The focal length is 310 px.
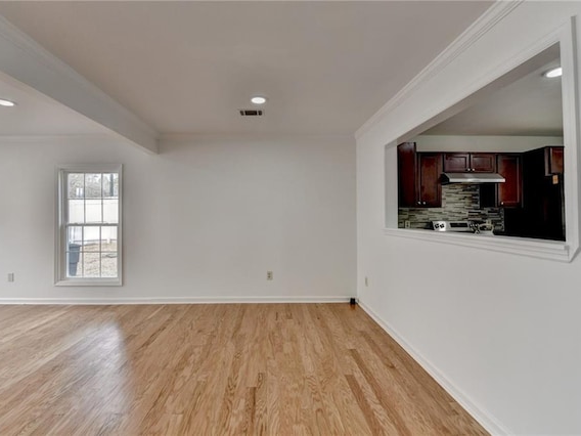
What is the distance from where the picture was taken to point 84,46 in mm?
2134

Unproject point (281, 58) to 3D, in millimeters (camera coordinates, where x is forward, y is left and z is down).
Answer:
(2352, 67, -1192)

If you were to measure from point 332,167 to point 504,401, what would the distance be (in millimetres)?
3444

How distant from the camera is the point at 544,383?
1550mm

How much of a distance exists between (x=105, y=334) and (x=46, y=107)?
2526 millimetres

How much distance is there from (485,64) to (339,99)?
148 centimetres

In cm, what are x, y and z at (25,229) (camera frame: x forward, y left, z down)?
(451, 390, 17)

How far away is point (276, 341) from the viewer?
3183 millimetres

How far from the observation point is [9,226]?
4.50 metres

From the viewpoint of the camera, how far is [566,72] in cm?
141

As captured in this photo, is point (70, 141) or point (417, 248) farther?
point (70, 141)

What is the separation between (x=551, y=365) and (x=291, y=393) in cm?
153

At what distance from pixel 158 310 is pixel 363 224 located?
3.04 metres

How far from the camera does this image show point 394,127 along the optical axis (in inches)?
130

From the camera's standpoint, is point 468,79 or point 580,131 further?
point 468,79

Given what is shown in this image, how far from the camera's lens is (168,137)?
180 inches

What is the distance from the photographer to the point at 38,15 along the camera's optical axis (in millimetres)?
1810

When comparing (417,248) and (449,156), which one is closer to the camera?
(417,248)

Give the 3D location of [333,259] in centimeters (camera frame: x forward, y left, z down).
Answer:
(468, -64, 61)

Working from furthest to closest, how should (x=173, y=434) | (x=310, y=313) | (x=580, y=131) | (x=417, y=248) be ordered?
(x=310, y=313), (x=417, y=248), (x=173, y=434), (x=580, y=131)

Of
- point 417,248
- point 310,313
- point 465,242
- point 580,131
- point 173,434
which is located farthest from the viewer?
point 310,313

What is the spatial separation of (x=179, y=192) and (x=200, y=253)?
37.2 inches

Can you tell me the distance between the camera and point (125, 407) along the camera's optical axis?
2.07m
